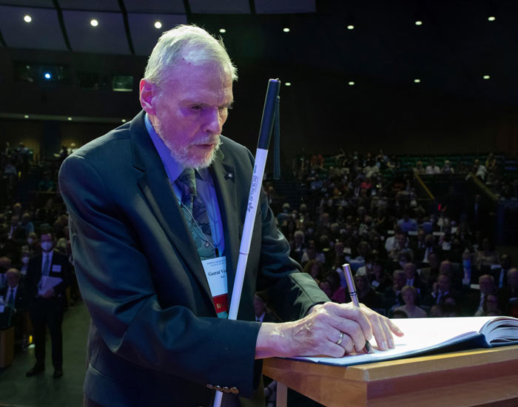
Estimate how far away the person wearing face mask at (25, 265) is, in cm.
820.3
